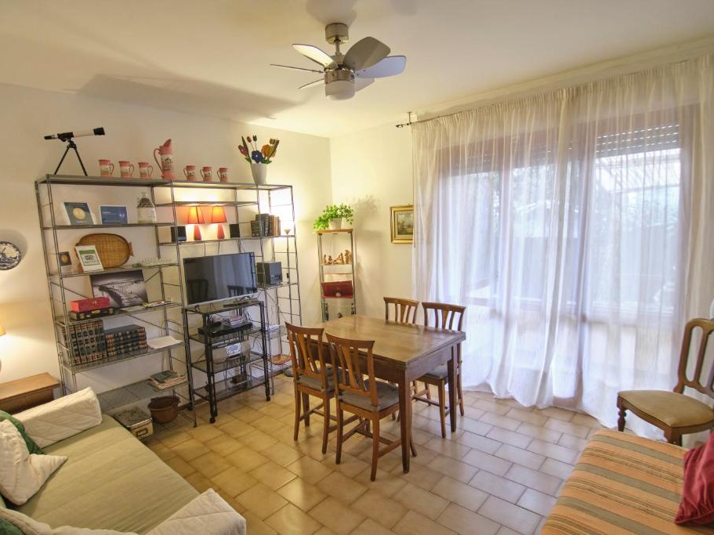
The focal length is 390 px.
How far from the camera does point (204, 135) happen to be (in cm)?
371

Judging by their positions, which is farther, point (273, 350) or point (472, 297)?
point (273, 350)

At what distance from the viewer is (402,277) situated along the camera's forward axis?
14.4ft

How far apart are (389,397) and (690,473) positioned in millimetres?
1524

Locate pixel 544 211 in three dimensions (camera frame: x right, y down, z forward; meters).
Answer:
(1.54, -0.47, 3.26)

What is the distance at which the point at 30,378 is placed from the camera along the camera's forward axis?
2732 mm

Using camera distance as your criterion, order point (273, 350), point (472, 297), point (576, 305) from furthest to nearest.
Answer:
point (273, 350), point (472, 297), point (576, 305)

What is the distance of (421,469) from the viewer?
2.62m

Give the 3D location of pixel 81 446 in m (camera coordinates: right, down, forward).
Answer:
(-1.62, 1.05, 2.23)

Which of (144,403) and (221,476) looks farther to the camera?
(144,403)

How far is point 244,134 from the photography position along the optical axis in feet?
13.2

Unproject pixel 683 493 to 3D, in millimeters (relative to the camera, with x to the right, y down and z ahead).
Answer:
(1301, 905, 1592)

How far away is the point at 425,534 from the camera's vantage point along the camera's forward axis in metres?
2.08

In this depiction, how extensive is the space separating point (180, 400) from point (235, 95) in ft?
9.08

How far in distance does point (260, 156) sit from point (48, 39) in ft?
6.18

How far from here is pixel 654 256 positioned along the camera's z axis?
9.23ft

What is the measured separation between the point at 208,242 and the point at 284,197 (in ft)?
3.56

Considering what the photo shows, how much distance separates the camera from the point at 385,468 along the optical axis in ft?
8.64

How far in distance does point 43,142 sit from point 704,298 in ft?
15.7

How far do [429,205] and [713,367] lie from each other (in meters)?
2.40

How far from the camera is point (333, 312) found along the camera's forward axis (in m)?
4.87

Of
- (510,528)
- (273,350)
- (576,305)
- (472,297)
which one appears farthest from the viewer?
(273,350)

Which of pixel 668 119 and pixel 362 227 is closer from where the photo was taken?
pixel 668 119
